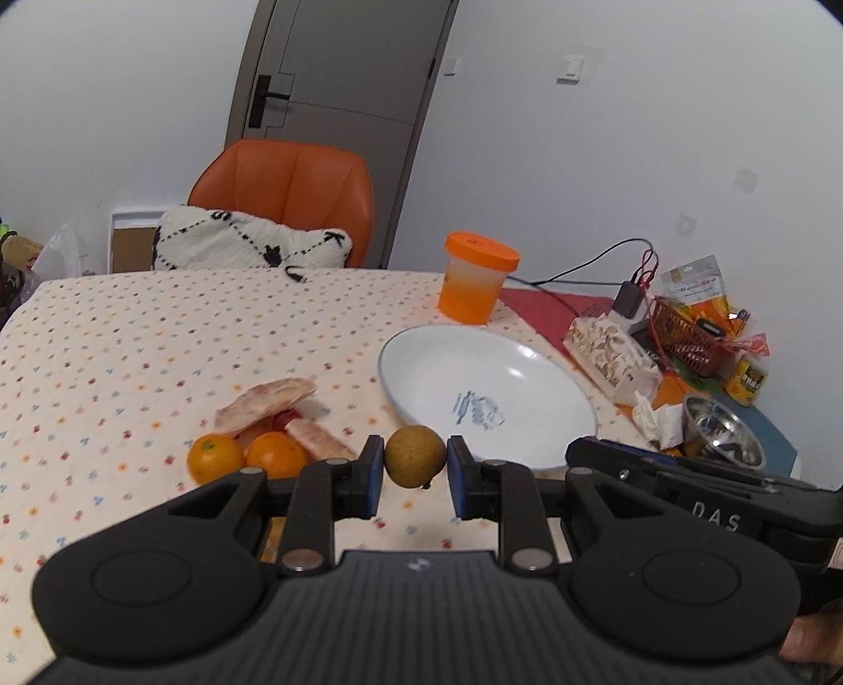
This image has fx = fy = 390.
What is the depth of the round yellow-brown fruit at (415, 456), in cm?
14.2
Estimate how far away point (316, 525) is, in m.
0.072
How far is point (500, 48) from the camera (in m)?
1.140
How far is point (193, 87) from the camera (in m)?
1.078
